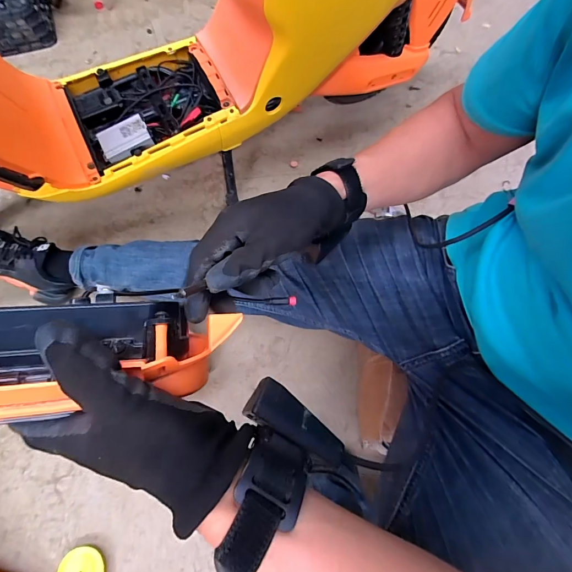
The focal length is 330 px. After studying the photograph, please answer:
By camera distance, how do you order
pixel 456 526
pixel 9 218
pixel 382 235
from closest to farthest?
1. pixel 456 526
2. pixel 382 235
3. pixel 9 218

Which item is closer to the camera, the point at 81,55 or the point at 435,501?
the point at 435,501

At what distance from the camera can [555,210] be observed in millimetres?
244

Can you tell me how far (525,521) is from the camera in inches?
11.17

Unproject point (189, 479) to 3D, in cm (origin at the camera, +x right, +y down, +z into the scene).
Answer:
(-5.3, 10.2, 18.3)

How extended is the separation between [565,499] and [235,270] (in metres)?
0.311

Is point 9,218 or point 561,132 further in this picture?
point 9,218

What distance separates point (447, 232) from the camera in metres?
0.444

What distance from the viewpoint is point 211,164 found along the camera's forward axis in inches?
35.03

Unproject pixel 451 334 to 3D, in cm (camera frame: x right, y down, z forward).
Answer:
(16.9, 4.9, 37.3)

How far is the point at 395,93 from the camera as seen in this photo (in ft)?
3.369

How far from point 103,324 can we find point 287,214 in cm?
16.0

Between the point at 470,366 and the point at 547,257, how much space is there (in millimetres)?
144

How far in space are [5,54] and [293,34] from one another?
45.60 inches

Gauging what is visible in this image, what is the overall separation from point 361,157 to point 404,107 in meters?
0.869

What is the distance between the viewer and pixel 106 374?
0.175 m

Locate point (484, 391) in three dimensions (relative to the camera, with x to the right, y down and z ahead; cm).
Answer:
(18.8, 9.9, 35.4)

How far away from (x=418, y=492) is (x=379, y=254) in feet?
0.836

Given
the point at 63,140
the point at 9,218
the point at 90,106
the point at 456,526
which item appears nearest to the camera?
the point at 456,526

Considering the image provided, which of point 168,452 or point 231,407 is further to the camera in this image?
point 231,407

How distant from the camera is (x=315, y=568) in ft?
0.585

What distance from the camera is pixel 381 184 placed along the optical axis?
12.98 inches

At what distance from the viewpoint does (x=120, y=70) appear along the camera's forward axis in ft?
2.175
